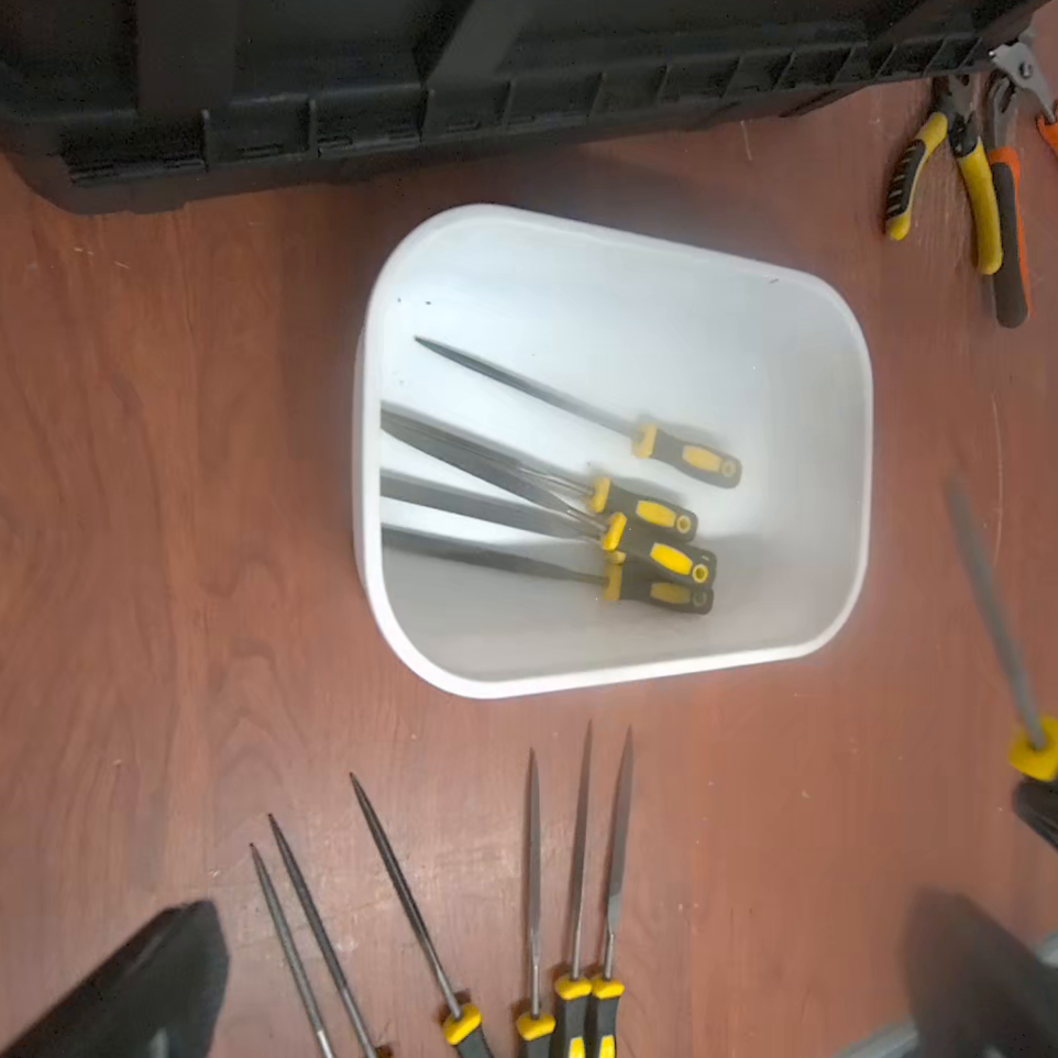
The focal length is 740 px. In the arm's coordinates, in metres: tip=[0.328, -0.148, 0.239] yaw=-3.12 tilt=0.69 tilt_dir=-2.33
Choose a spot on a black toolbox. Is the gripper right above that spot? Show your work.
Black toolbox: pixel (194, 11)
Spot straight below the gripper: (282, 639)
Offset right in the image ≈ -0.039 m
Offset up in the image ≈ 0.139 m
Image right, in the arm's axes = (cos(yaw), sin(yaw)) = (cos(-3.12), sin(-3.12)) = (-1.000, -0.022)
Image up, in the arm's axes = (-sin(yaw), cos(yaw)) = (0.022, -1.000)
Move = offset right × image right + offset up × image up = -0.039 × (-1.000, -0.022) + 0.139 × (0.022, -1.000) = (0.042, -0.138) m
Target = tip + move = (0.328, -0.148) + (0.042, -0.138) = (0.370, -0.286) m
Distance to move = √(0.042² + (-0.138)²) = 0.144 m
Lined up (within 0.02 m)? 0.144 ≥ 0.02, so no
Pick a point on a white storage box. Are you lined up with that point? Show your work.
White storage box: pixel (707, 341)
Spot straight below the gripper: (282, 639)
Offset right in the image ≈ 0.206 m
Offset up in the image ≈ 0.129 m
Image right, in the arm's axes = (cos(yaw), sin(yaw)) = (cos(-3.12), sin(-3.12)) = (-1.000, -0.022)
Image up, in the arm's axes = (-sin(yaw), cos(yaw)) = (0.022, -1.000)
Move = offset right × image right + offset up × image up = 0.206 × (-1.000, -0.022) + 0.129 × (0.022, -1.000) = (-0.203, -0.134) m
Target = tip + move = (0.328, -0.148) + (-0.203, -0.134) = (0.125, -0.282) m
Distance to move = √((-0.203)² + (-0.134)²) = 0.243 m
Lined up (within 0.02 m)? 0.243 ≥ 0.02, so no
